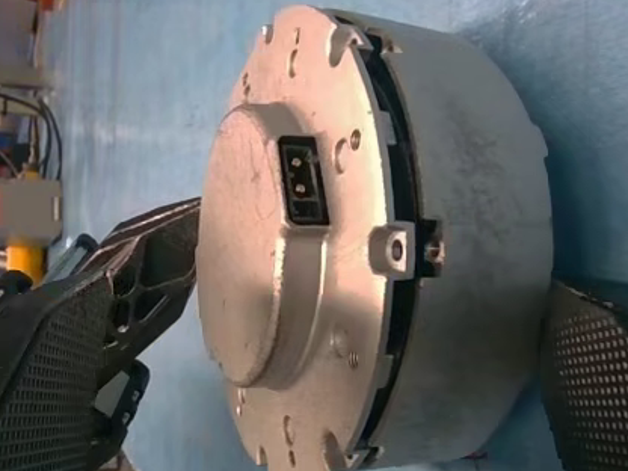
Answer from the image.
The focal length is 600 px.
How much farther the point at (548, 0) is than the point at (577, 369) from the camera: 3.0 centimeters.
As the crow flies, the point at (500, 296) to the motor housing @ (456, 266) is 0.9 centimeters.
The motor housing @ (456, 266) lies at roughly 8.9 centimeters from the camera.
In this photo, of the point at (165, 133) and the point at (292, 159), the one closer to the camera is the point at (292, 159).
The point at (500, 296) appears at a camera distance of 9.2 centimeters.
